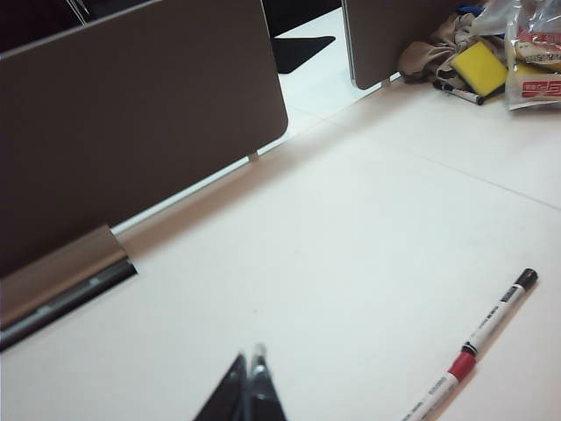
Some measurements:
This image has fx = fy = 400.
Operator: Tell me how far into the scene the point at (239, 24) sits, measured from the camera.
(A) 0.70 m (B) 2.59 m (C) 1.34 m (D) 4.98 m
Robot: A
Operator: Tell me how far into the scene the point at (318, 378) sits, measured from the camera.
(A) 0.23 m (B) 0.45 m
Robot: B
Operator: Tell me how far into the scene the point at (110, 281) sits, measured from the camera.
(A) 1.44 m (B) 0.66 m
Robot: B
